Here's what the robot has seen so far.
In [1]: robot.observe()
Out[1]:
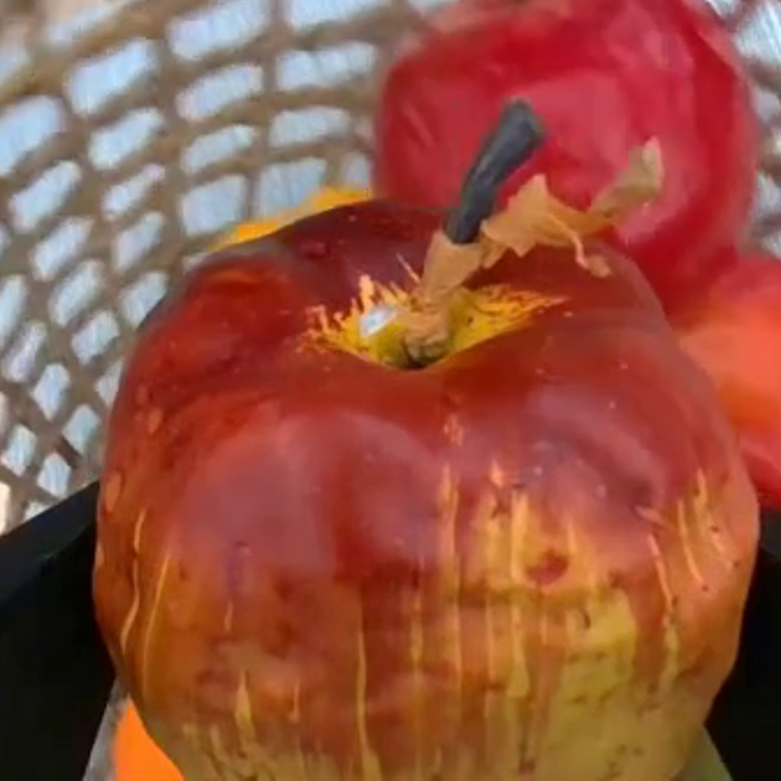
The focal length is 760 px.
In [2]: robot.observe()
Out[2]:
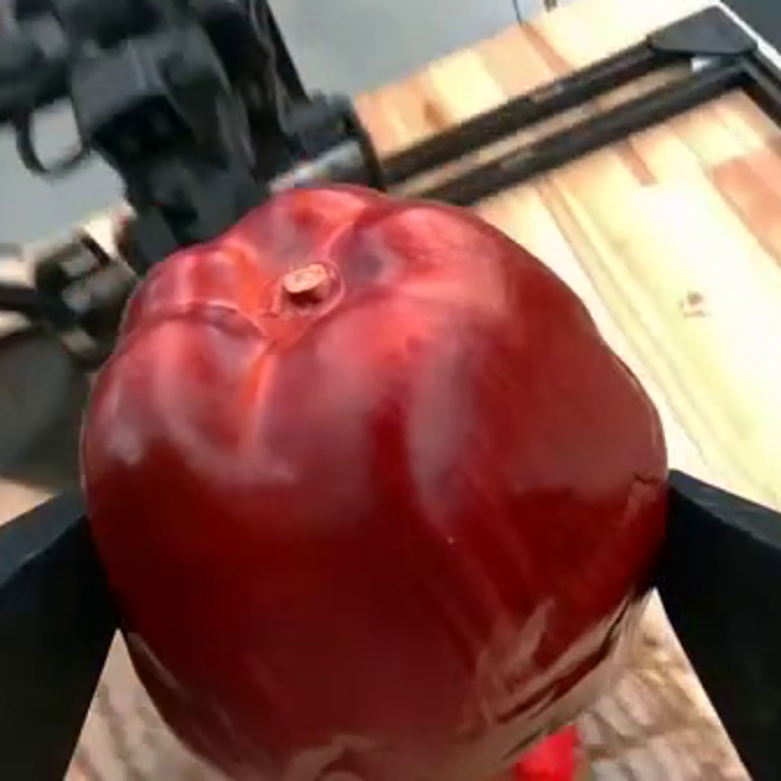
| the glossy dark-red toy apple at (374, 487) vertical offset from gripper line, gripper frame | Up 1.9 cm |
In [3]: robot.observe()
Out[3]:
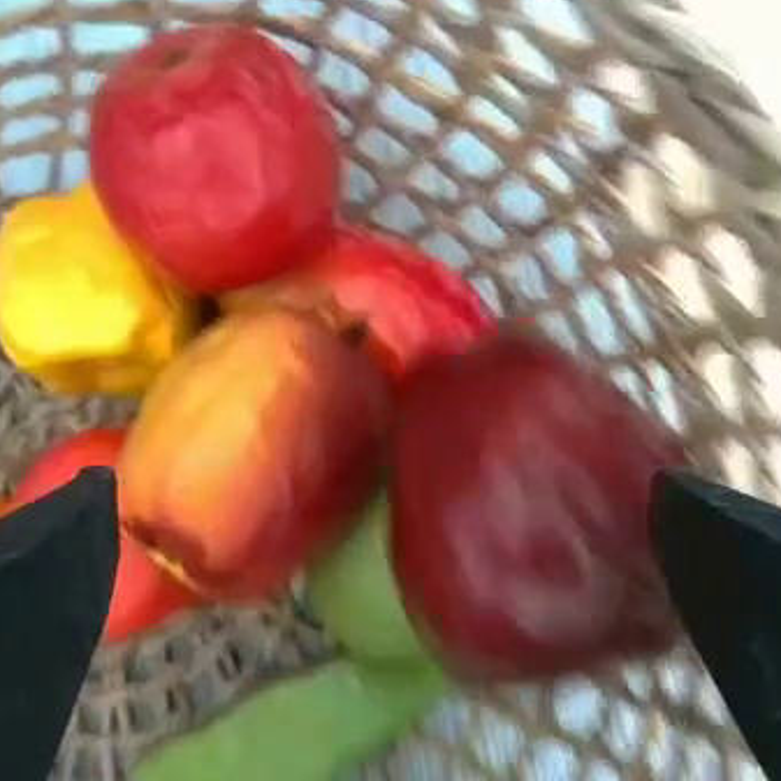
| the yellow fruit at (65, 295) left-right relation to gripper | Left |
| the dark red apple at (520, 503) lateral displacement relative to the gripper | Right 2.3 cm |
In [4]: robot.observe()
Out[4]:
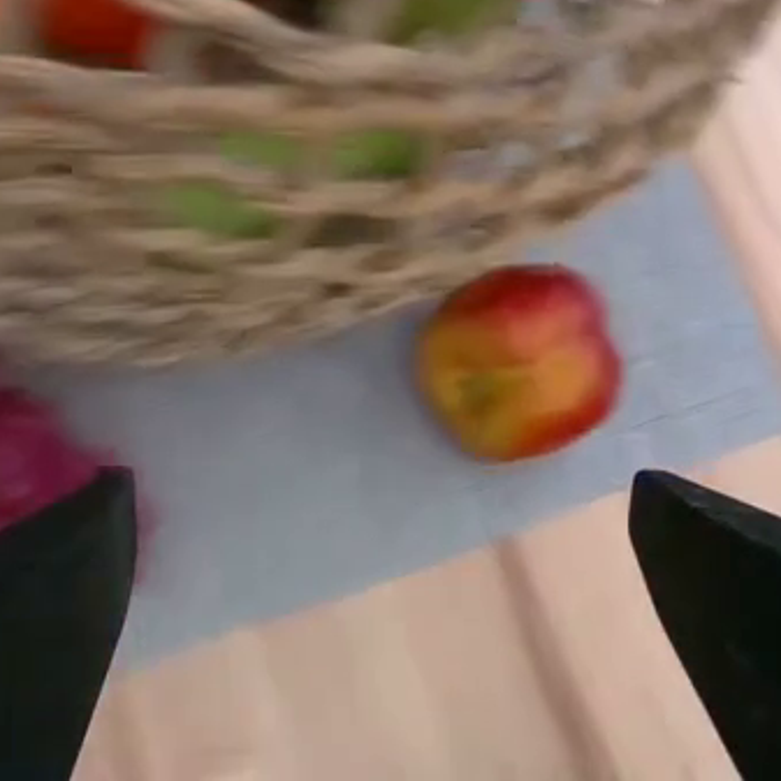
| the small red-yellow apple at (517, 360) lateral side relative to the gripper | Right |
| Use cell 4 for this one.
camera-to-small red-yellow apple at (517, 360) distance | 22.6 cm |
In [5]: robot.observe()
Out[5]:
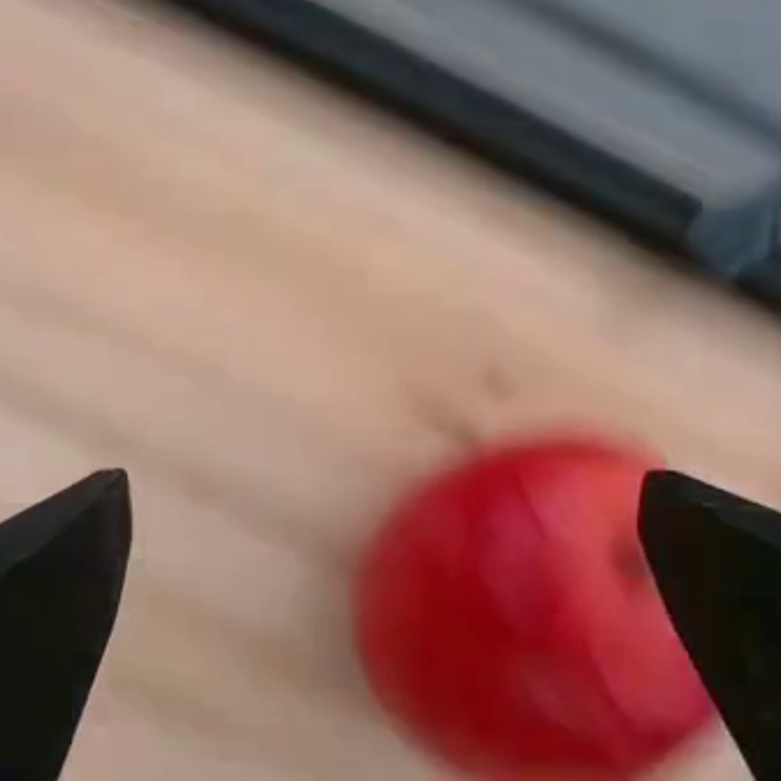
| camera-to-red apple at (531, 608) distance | 14.6 cm |
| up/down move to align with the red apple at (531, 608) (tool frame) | Down 3.9 cm |
